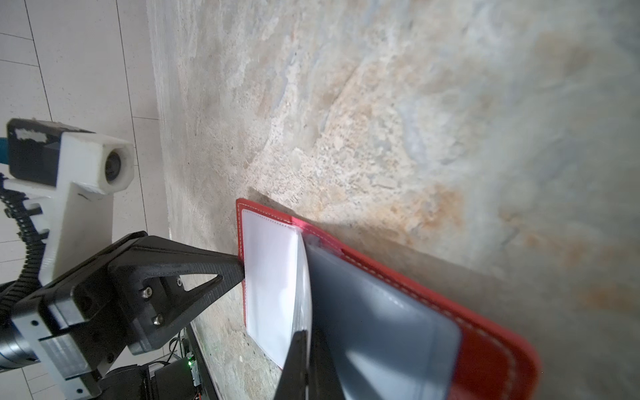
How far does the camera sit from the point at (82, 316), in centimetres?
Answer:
12 centimetres
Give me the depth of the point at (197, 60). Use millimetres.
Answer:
225 millimetres
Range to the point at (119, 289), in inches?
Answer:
6 inches
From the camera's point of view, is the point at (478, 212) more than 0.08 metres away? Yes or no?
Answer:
no
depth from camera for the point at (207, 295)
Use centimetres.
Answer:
17 centimetres
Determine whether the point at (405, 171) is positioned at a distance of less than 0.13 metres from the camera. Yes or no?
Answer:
yes
